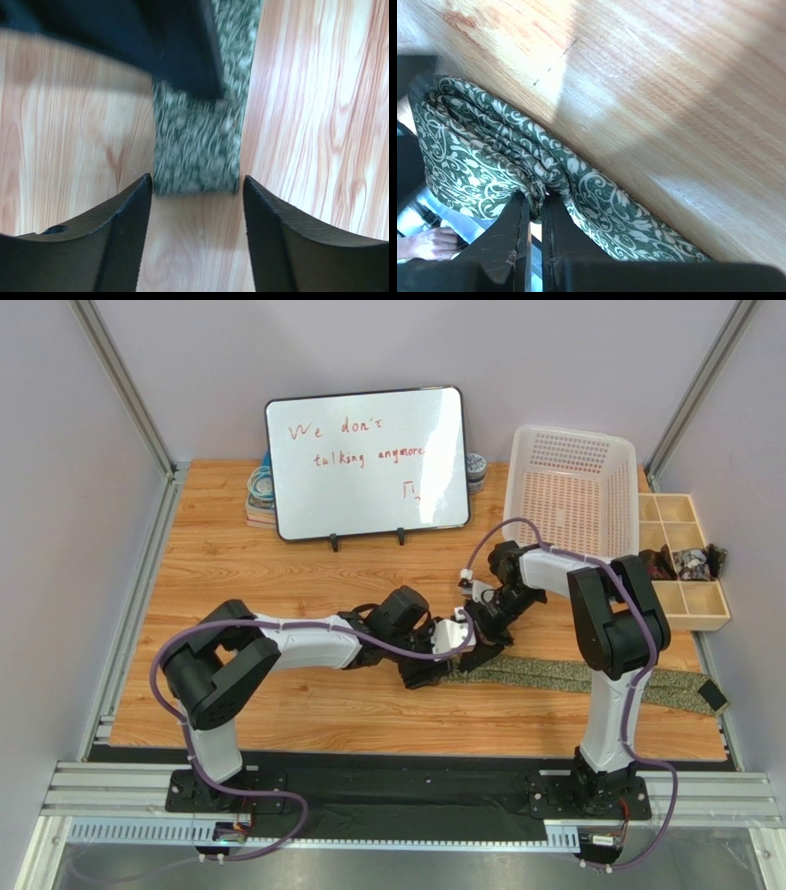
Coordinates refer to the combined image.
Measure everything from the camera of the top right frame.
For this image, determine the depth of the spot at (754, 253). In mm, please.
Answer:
It's roughly 106 millimeters from the lens.
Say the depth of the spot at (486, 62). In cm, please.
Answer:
That's 12.1 centimeters.
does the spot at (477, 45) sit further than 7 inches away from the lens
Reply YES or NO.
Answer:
NO
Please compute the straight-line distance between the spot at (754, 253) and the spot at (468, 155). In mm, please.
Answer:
Close to 97 millimeters.
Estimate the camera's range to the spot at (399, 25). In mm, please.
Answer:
About 145 millimeters.
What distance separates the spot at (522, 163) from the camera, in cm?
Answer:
Maybe 13.2 centimeters.
